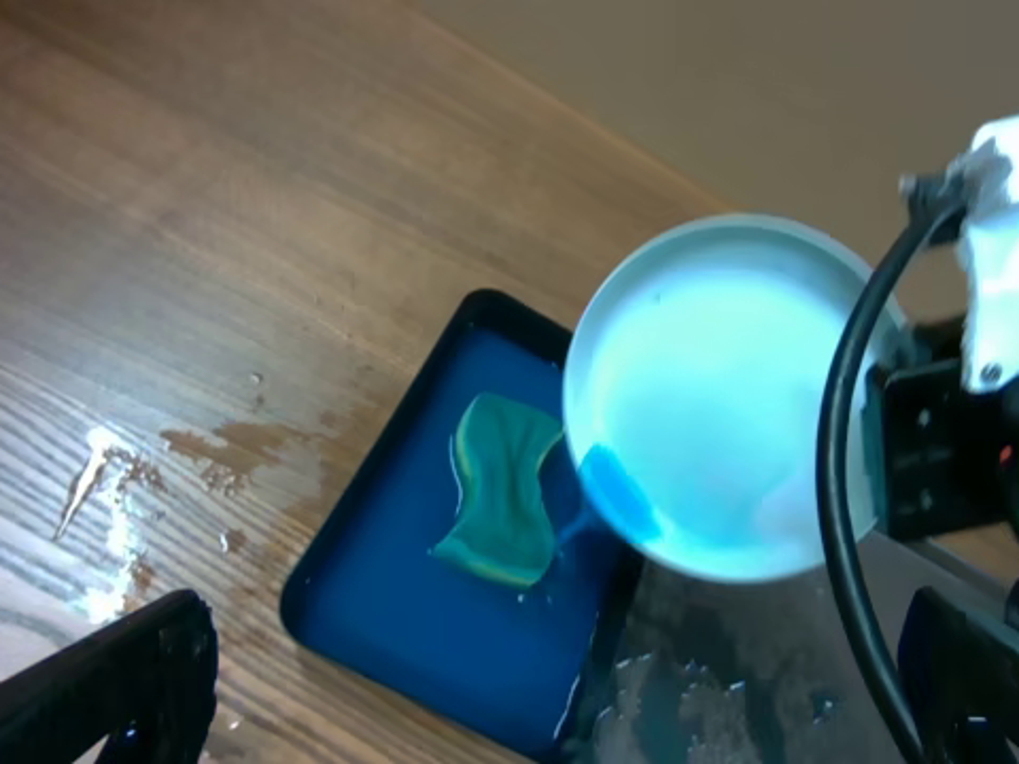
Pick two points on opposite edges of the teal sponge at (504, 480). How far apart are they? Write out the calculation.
Real span ≈ 11.7 cm
Edge pixels: (486, 578), (520, 403)
Span in the image = √((520 - 486)² + (578 - 403)²) = 178 px
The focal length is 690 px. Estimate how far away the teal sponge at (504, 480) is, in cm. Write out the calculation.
Depth = focal length × real span / span in the image = 690 × 11.7 / 178 = 45.4 cm
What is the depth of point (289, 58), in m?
0.591
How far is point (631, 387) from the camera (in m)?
0.336
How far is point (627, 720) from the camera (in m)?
0.424
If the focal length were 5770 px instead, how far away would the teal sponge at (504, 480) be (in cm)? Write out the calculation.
Depth = focal length × real span / span in the image = 5770 × 11.7 / 178 = 379.3 cm
